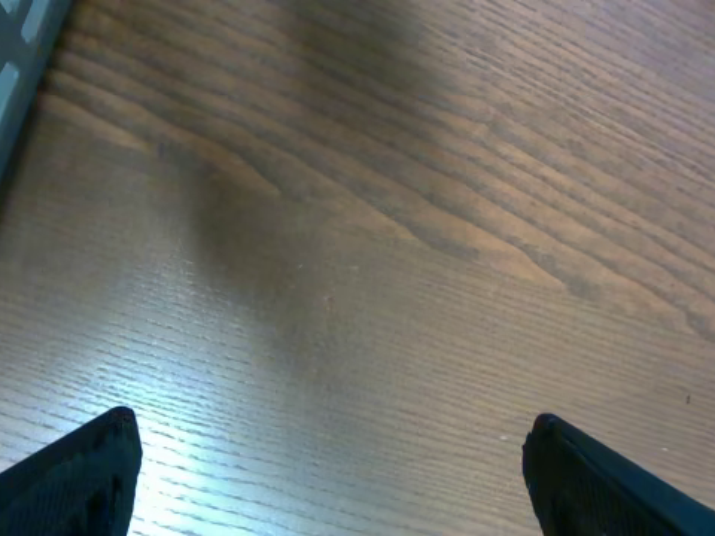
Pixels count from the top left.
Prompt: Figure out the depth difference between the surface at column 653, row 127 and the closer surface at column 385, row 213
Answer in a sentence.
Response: The extra depth of the surface at column 653, row 127 over the surface at column 385, row 213 is 4.2 centimeters.

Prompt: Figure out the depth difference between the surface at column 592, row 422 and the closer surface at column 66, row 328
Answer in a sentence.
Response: The extra depth of the surface at column 592, row 422 over the surface at column 66, row 328 is 6.7 centimeters.

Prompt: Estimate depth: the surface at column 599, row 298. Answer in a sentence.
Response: Measured from the camera, the surface at column 599, row 298 is 27.5 centimeters away.

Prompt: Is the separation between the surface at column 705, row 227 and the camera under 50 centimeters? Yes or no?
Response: yes

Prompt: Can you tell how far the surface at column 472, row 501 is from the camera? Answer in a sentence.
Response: The distance between the camera and the surface at column 472, row 501 comes out to 25.4 centimeters.

